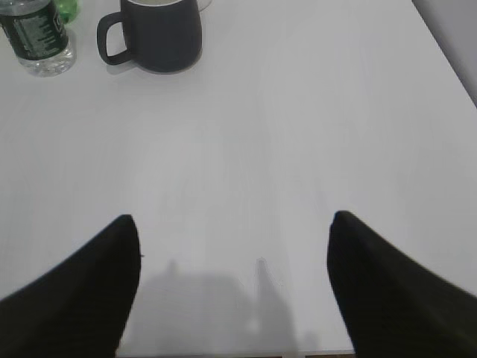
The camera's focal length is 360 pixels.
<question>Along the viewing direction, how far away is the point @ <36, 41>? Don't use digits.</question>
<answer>Thirty-eight centimetres</answer>
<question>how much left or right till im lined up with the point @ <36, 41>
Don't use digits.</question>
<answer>Left: twenty centimetres</answer>
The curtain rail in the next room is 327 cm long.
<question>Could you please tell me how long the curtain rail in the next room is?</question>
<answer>327 cm.</answer>
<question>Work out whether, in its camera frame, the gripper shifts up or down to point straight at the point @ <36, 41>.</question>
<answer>Up</answer>
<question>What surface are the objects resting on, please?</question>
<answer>A smooth white tabletop.</answer>
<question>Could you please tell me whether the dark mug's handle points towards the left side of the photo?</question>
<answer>Yes, it does.</answer>
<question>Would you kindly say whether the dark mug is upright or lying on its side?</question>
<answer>The dark mug is standing upright.</answer>
